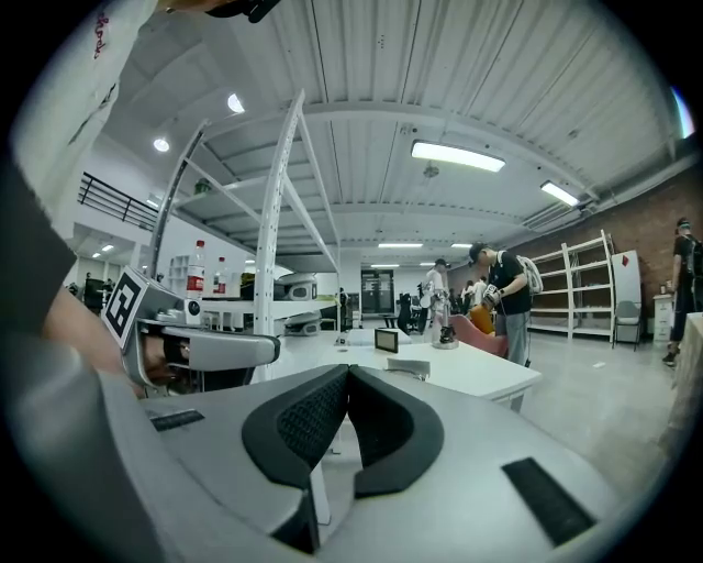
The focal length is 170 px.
Is pixel x=244, y=345 more remote from the camera than pixel x=325, y=174? Answer yes or no. no
the depth at pixel x=417, y=151 (m)? Roughly is fine. Leave out the unit. 1.4
Say the depth of pixel x=455, y=236. (in m) Roughly is fine. Leave out the unit. 4.4
Which of these is closer to the viewer: pixel x=466, y=366 or pixel x=447, y=221? pixel x=466, y=366
Quick one: depth of pixel x=399, y=290 (m)? Roughly is fine. Leave out the unit. 4.9
What's the 3D distance pixel x=417, y=151 to pixel x=455, y=236 (m)? Roughly is fine. Leave out the unit. 3.8
